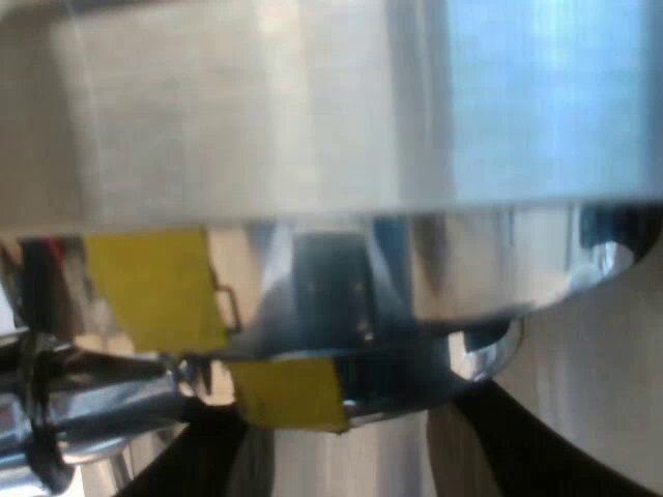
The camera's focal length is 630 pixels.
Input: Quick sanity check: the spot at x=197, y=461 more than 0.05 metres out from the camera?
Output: yes
